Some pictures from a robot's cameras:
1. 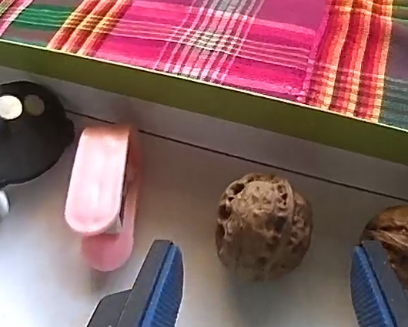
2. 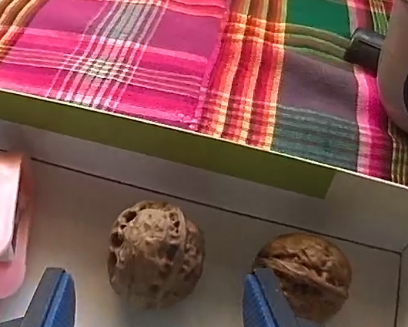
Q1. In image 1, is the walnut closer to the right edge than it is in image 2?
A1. yes

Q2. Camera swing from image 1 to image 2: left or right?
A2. right

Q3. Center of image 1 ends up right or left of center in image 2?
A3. left

